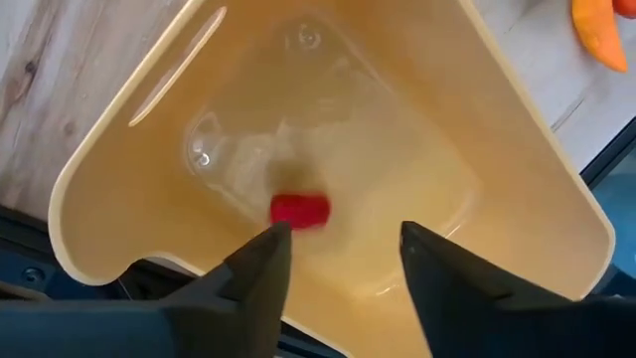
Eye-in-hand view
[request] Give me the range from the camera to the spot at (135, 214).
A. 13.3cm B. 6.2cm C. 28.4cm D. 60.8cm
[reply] A
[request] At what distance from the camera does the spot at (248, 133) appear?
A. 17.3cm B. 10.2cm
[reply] A
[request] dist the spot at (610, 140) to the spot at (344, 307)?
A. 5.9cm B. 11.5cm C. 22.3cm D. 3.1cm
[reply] C
